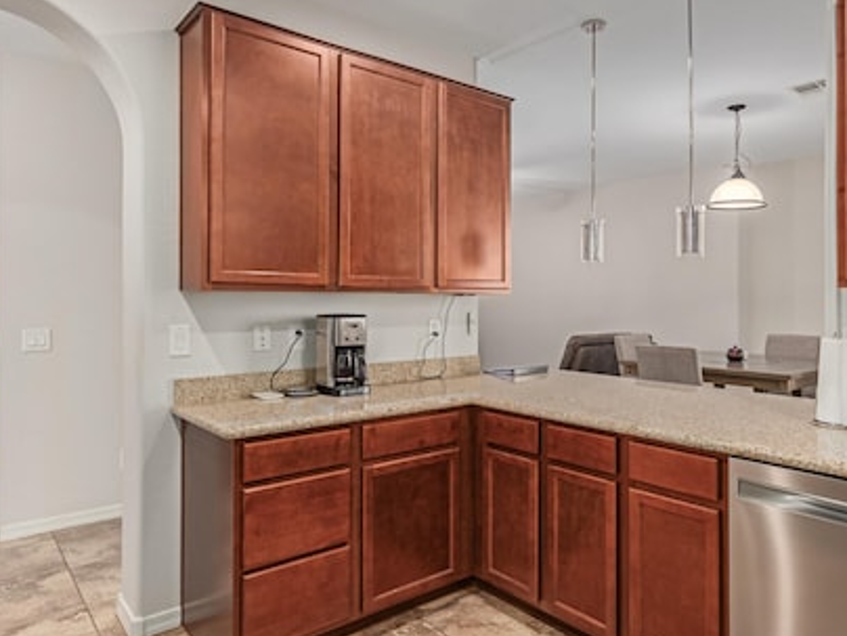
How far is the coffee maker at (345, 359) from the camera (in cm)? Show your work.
Opposite edges: (341, 313), (341, 395)
Physical span ~ 36.2 cm
Span in pixels = 395 - 313 = 82 px
Focal length ~ 640 px
Distance from the camera = focal length * physical span / span in pixels = 640 * 36.2 / 82 = 282.5 cm
